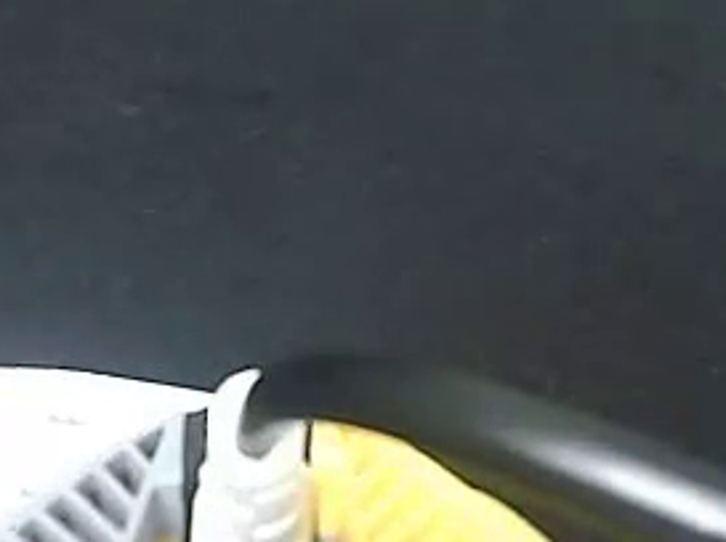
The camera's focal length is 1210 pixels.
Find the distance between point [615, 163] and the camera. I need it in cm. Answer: 26.0
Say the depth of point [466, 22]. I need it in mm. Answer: 267
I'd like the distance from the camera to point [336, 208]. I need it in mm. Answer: 236
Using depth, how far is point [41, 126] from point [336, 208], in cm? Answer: 5.9
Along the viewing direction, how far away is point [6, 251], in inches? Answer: 8.4
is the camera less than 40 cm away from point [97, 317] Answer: yes
